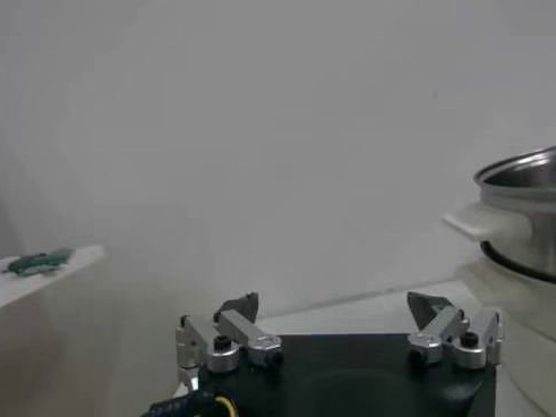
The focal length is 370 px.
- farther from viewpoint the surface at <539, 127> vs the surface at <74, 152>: surface at <74, 152>
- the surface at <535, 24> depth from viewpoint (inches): 22
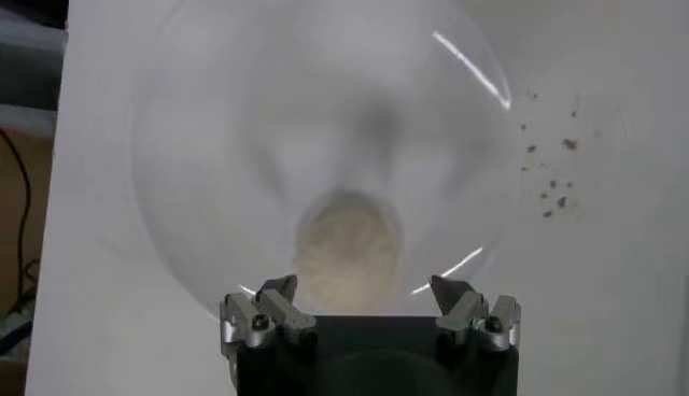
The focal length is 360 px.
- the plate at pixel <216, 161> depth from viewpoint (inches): 11
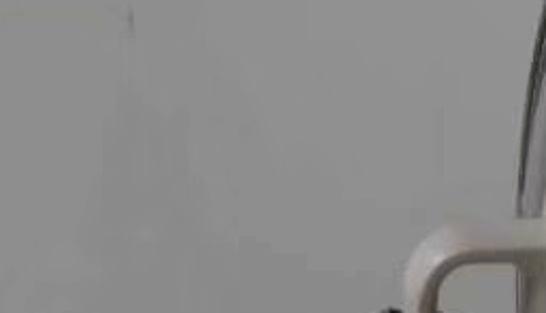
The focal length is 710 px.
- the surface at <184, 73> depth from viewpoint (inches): 20
